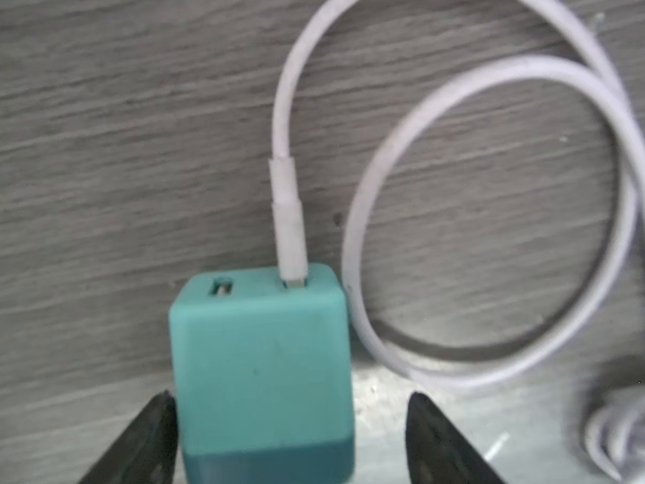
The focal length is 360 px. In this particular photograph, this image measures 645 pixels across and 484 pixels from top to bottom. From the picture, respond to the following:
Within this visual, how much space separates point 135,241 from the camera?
0.092 metres

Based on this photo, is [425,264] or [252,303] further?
[425,264]

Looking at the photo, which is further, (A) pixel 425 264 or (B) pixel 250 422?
(A) pixel 425 264

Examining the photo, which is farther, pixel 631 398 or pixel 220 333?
pixel 631 398

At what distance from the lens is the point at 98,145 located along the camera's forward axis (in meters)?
0.085

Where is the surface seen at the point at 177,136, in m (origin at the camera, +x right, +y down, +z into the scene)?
(-0.037, -0.026, 0.087)

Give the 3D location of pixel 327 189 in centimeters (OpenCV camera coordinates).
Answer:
(0.1, -1.3, 9.7)

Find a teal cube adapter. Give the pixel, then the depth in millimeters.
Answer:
[259, 377], 74 millimeters

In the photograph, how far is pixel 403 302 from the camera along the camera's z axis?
108 mm

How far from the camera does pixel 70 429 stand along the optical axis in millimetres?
101

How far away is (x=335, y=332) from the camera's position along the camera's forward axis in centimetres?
7.6

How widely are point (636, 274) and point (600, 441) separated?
0.165 ft

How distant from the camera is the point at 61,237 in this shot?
88 mm

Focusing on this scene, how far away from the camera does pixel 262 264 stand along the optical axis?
9.9 centimetres

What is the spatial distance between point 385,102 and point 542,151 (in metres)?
0.045

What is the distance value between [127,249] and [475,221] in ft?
0.312

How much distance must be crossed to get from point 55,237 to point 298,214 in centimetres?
6.5

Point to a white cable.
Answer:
[285, 215]

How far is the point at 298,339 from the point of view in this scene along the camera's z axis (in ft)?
0.246
